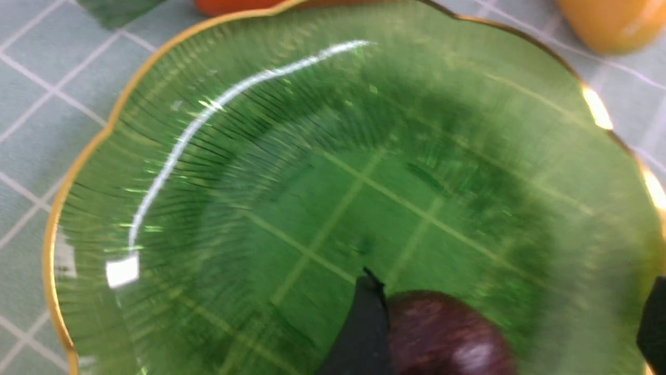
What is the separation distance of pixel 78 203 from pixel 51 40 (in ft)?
0.355

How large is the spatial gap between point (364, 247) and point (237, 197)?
2.35 inches

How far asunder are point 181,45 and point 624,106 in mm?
227

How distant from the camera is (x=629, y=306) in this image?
0.616 feet

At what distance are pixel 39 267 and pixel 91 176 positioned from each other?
0.050 metres

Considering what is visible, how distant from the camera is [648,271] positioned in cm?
19.0

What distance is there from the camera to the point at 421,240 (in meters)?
0.209

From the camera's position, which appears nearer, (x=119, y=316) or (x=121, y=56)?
(x=119, y=316)

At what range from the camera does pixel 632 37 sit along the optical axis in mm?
251

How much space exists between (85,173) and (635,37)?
27.4 centimetres

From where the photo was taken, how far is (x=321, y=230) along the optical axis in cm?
20.7

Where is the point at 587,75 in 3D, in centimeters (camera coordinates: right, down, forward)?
(14.0, -6.6, 26.4)

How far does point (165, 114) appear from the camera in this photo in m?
0.191

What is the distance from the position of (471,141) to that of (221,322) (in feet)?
0.447

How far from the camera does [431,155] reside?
223 mm

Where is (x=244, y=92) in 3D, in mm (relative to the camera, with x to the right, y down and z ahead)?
(-40, -44, 205)

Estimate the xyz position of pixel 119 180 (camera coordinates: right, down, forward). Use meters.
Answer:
(-0.084, -0.005, 0.183)

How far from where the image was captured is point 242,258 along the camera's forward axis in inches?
7.85

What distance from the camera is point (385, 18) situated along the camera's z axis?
20.9 cm
